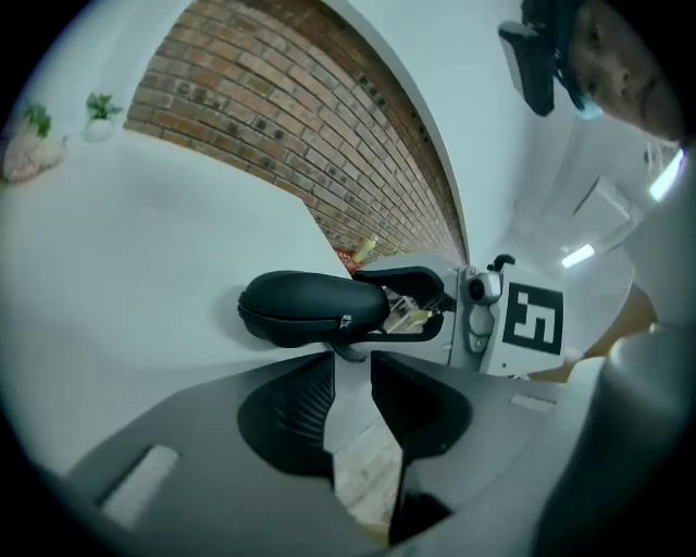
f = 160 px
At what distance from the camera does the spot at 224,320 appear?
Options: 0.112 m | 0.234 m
0.112 m

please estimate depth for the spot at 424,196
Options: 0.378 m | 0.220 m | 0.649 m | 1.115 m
1.115 m

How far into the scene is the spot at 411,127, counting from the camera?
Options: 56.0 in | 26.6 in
26.6 in

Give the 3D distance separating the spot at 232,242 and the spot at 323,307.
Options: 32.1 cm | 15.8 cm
15.8 cm

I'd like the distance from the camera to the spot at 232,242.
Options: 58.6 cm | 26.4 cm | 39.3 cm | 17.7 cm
17.7 cm

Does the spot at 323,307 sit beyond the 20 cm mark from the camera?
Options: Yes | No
No

